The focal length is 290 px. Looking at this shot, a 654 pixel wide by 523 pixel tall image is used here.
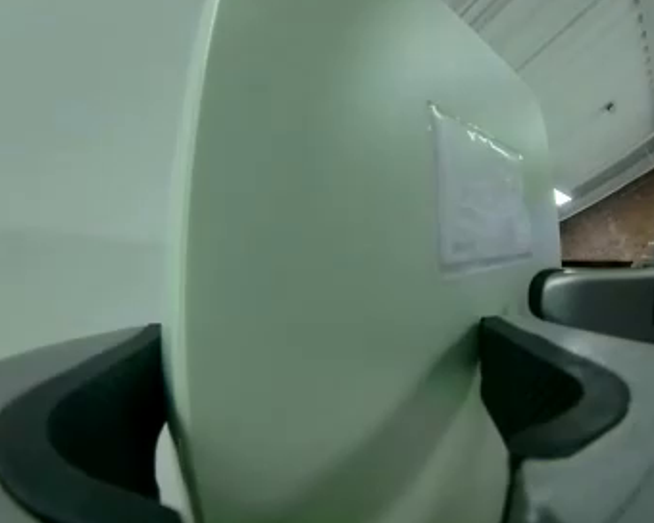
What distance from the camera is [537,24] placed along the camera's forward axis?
4.110 ft

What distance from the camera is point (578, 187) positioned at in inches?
156.25

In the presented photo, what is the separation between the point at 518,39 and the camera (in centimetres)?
137.9

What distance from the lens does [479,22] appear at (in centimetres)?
126.9

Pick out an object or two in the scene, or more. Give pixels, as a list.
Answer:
- box [335,318]

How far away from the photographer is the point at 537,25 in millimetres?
1265
